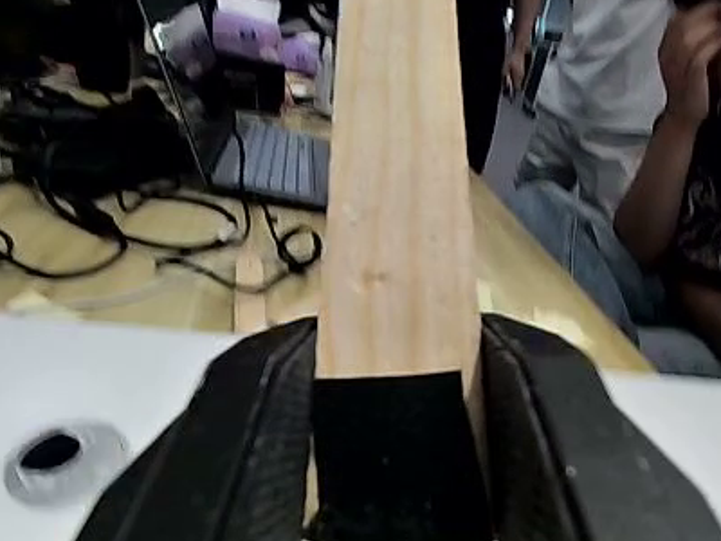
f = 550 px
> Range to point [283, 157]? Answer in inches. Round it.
26 in
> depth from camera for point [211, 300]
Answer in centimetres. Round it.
38 cm
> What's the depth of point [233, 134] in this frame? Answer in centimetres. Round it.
69 cm
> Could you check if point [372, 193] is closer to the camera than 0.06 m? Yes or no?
no
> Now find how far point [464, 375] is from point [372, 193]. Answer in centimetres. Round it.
4 cm
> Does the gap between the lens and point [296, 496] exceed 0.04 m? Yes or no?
yes
